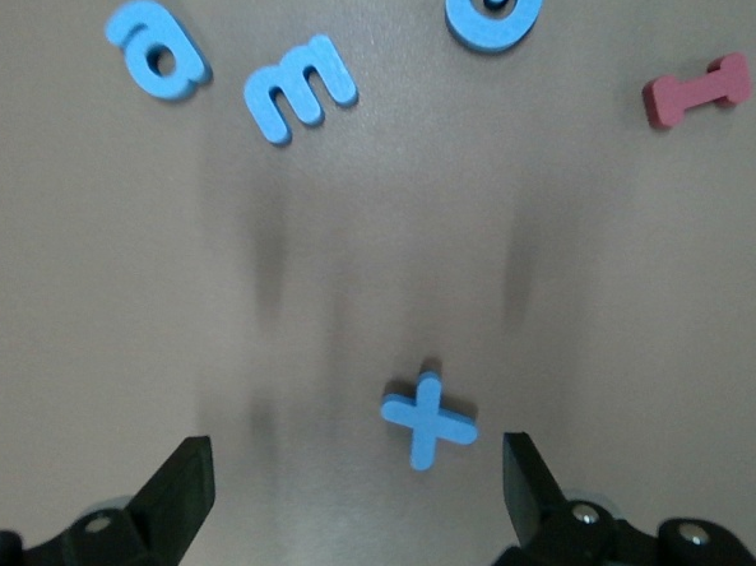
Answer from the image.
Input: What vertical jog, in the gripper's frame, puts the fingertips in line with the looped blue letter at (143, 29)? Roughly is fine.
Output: Move 14 centimeters up.
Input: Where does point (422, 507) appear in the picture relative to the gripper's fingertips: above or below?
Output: Point (422, 507) appears below the gripper's fingertips in the picture.
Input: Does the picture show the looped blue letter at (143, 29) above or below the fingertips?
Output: In the picture, the looped blue letter at (143, 29) is above the fingertips.
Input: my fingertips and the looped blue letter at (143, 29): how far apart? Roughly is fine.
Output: Approximately 16 centimeters.
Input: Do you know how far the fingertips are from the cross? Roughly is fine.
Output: Looks like 3 centimeters.
